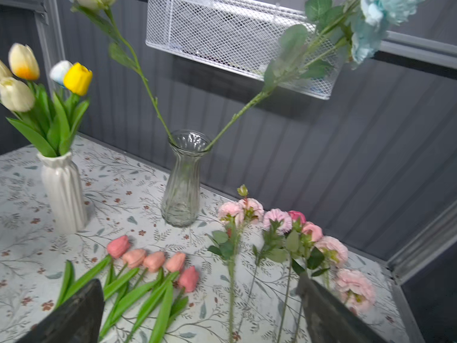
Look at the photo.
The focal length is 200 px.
Query: In the image from the wrist camera, what shift lines the gripper up on the yellow tulip at (79, 75)?
(A) 0.196 m right, 0.079 m up
(B) 0.196 m right, 0.079 m down
(C) 0.196 m left, 0.079 m up
(D) 0.196 m left, 0.079 m down
Result: (C)
Query: I need to center on the white vase. Shift left or right?
(A) left
(B) right
Result: (A)
Query: Approach-axis distance from fingertips to the yellow tulip at (79, 75), please.
(A) 0.277 m
(B) 0.585 m
(C) 1.237 m
Result: (A)
